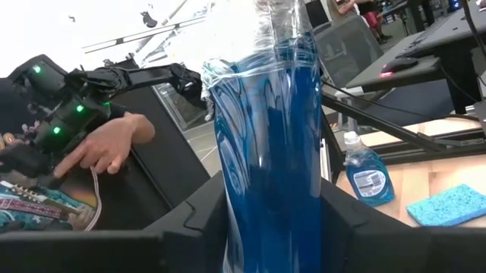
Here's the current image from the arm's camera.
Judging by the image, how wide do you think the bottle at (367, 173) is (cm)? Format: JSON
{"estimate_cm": 7.2}
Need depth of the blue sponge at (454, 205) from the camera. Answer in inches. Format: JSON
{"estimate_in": 15.8}
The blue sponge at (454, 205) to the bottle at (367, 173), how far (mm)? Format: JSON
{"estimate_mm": 138}
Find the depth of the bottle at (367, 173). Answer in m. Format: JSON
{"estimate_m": 0.478}
